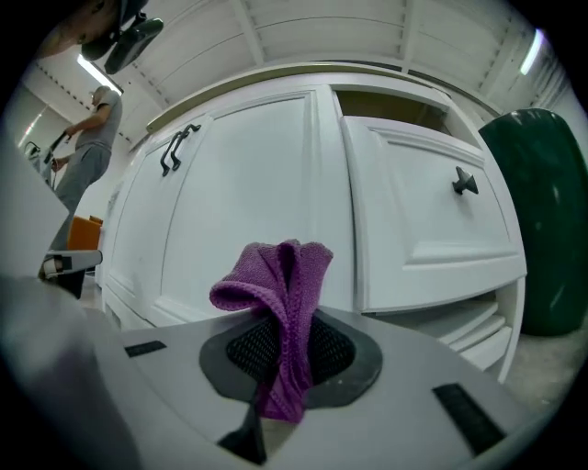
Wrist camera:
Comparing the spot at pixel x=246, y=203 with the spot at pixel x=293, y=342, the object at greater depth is the spot at pixel x=246, y=203.
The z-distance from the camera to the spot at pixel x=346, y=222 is 4.8 in.
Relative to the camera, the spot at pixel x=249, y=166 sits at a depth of 6.5 in.
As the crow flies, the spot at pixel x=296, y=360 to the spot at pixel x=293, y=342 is 0.6 in.
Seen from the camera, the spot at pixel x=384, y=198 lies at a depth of 4.3 in.
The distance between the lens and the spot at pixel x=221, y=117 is 8.6 in.
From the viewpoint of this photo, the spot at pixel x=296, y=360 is 2.9 in away.
